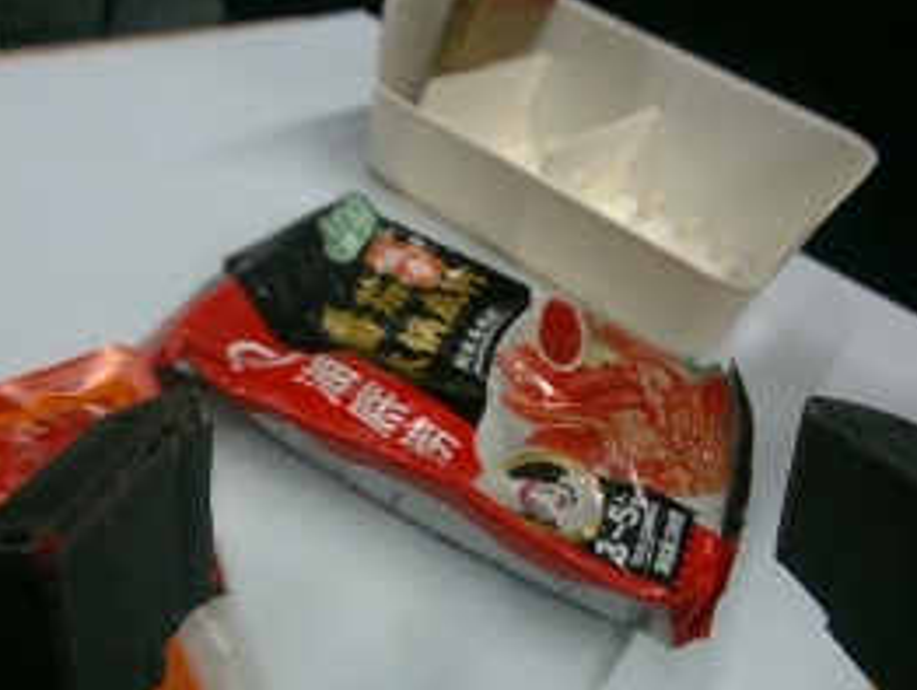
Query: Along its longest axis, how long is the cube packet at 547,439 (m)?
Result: Around 0.196 metres long.
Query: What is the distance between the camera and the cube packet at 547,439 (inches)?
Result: I'd say 10.3 inches.
